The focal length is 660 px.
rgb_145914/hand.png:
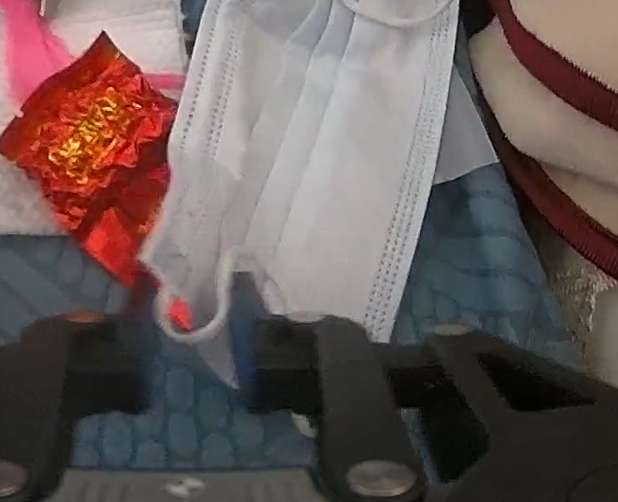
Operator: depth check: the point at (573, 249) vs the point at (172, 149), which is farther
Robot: The point at (573, 249) is the more distant one.
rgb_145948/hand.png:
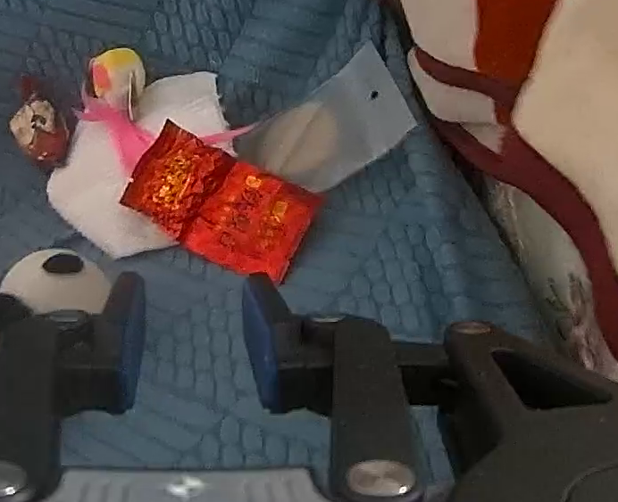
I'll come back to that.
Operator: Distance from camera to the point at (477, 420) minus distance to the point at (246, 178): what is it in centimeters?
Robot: That's about -27.0 cm.
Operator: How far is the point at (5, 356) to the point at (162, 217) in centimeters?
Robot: The distance is about 26.6 cm.
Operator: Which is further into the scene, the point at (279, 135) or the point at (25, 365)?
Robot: That's the point at (279, 135).
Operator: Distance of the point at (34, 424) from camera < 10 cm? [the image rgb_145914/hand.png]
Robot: Yep.
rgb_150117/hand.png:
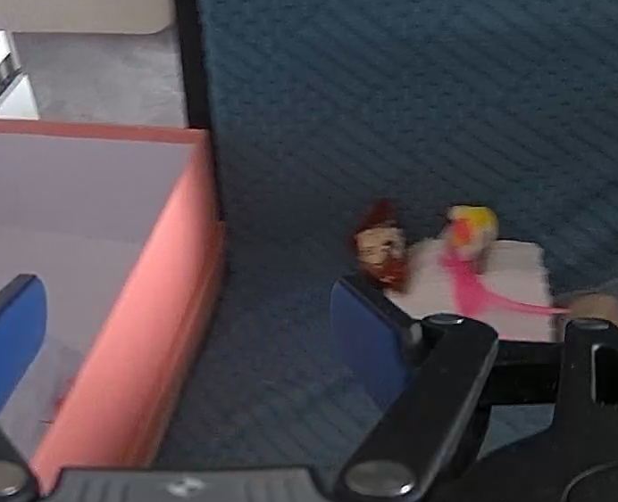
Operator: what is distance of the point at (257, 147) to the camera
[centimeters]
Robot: Roughly 45.1 cm.
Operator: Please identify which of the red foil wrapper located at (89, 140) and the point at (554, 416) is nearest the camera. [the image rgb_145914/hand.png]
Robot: I'd say the point at (554, 416).
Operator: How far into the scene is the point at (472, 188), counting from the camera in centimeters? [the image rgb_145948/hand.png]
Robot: Looks like 33.9 cm.
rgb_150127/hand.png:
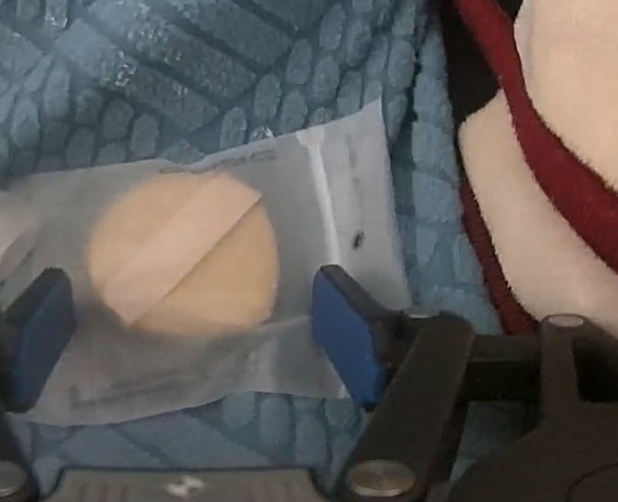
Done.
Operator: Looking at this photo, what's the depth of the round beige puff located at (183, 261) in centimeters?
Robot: That's 16.0 cm.
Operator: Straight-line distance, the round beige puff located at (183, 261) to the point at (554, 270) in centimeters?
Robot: They're about 8.7 cm apart.
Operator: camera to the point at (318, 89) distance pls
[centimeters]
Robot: Roughly 17.6 cm.
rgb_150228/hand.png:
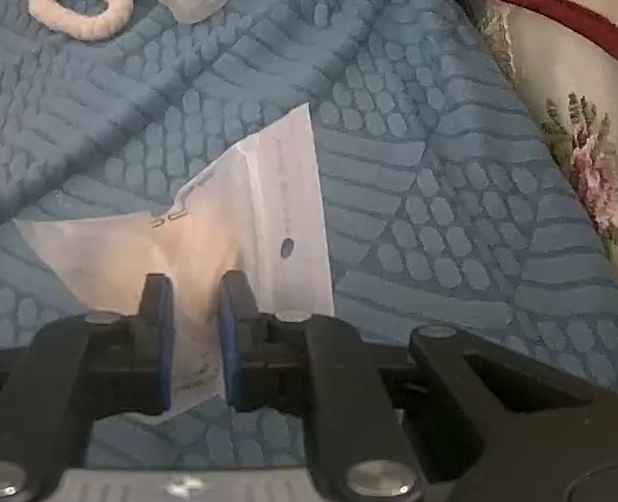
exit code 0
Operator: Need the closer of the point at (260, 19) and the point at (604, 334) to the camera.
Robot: That would be the point at (604, 334).
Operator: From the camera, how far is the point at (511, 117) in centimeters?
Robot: Around 26.4 cm.
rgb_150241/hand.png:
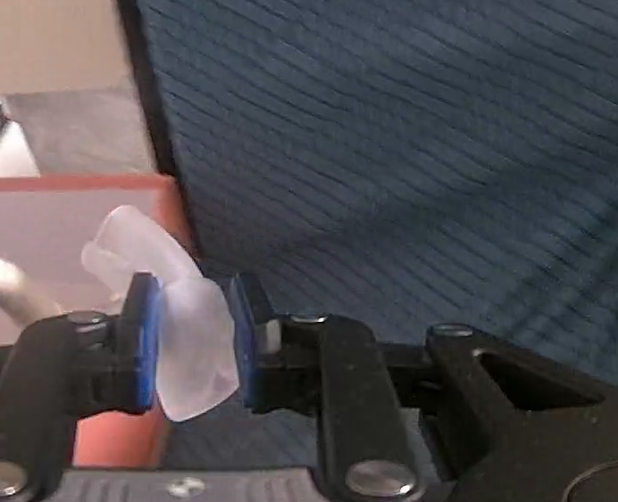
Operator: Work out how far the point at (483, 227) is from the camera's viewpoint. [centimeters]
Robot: It's about 47.0 cm away.
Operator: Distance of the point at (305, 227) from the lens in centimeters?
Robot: The camera is 48.3 cm from the point at (305, 227).
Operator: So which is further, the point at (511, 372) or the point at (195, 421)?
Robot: Farther: the point at (195, 421)
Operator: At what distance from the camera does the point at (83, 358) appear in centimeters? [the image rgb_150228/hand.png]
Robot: Looks like 8.7 cm.
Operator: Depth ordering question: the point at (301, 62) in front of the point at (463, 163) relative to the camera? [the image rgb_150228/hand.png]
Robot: Nope.
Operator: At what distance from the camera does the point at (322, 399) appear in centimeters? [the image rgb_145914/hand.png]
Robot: Somewhere near 7.8 cm.
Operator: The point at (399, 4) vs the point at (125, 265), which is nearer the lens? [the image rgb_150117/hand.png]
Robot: The point at (399, 4) is closer.
